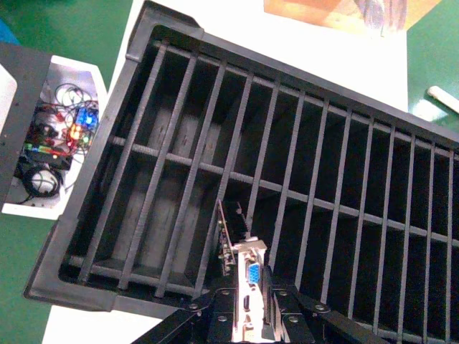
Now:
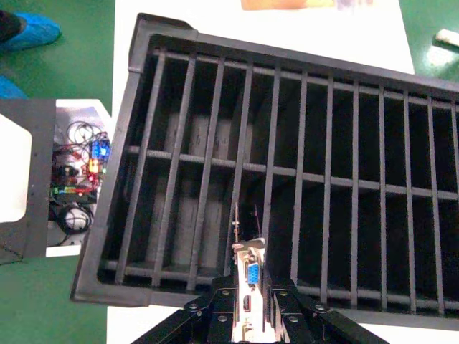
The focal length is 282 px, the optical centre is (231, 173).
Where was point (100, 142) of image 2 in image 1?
[87, 109]
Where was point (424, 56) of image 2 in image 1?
[414, 105]
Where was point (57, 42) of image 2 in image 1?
[64, 1]
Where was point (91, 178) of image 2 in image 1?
[70, 144]
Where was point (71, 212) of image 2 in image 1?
[40, 173]
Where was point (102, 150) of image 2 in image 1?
[88, 118]
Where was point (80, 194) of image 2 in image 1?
[55, 156]
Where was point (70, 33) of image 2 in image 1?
out of view
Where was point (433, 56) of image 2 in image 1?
[422, 108]
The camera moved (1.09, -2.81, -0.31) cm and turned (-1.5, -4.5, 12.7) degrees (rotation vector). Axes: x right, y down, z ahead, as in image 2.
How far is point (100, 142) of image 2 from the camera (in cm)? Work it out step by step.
In image 1: (87, 109)
Lens distortion: small
Corrected for the turn = (87, 109) rotated by (1.5, 4.5, -12.7) degrees = (102, 134)
Shift in y = 134 − 142 = -8 px, too small to triangulate
Estimated depth ≈ 102.6 cm
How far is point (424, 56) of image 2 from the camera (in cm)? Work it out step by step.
In image 1: (414, 105)
Lens distortion: small
Corrected for the turn = (414, 105) rotated by (1.5, 4.5, -12.7) degrees = (427, 50)
Shift in y = 50 − 56 = -6 px, too small to triangulate
Estimated depth ≈ 148.0 cm
